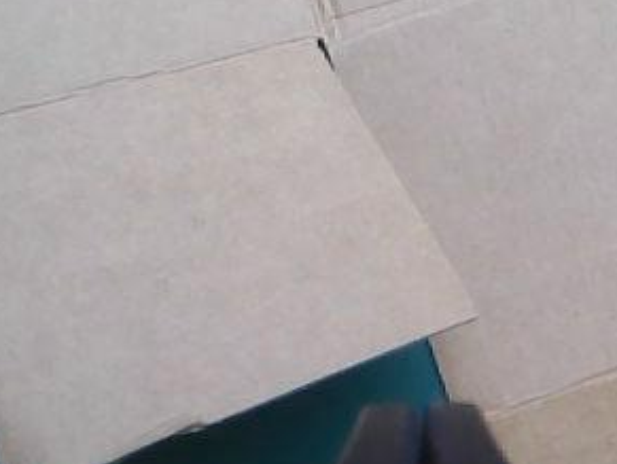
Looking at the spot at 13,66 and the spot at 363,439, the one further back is the spot at 13,66.
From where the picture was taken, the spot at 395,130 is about 0.260 m away.
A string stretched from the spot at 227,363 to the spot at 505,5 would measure 0.119 m.
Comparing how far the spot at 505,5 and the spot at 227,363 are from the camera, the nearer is the spot at 227,363.
